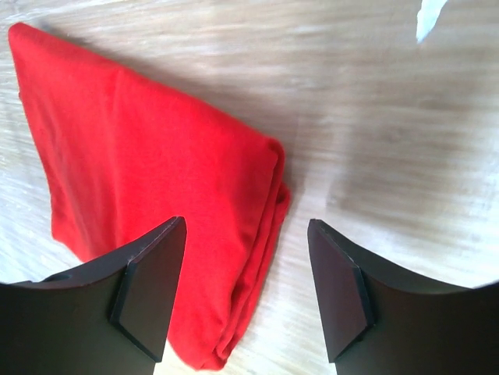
TCP to the red cloth seen at column 136, row 154 along tool axis ... 0.058 metres
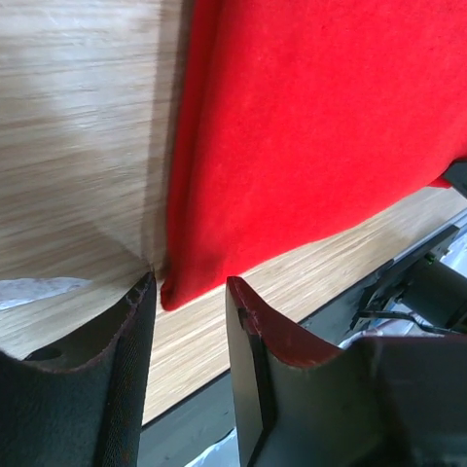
TCP to the red cloth seen at column 326, row 109 along tool axis ... 0.051 metres
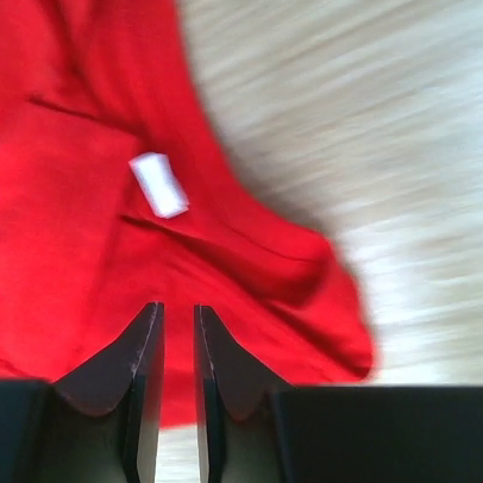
TCP to the white label seen at column 163, row 192 along tool axis ... 0.062 metres
